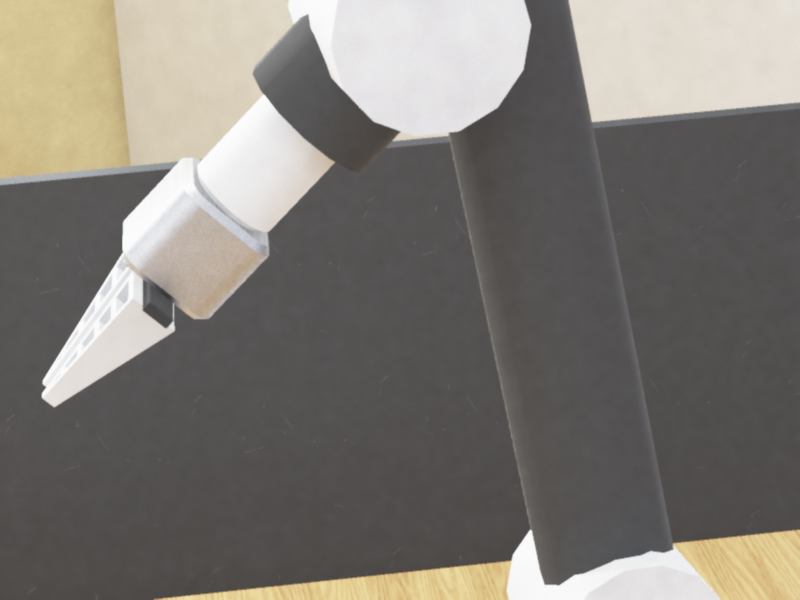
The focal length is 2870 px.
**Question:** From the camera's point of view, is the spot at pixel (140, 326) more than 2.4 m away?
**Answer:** No.

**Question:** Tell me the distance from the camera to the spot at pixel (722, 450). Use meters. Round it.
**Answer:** 2.2 m.

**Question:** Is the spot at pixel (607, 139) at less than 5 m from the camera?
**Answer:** Yes.

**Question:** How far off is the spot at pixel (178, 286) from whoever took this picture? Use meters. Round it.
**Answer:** 1.4 m.

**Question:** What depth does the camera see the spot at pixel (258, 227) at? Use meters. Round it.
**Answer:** 1.4 m.

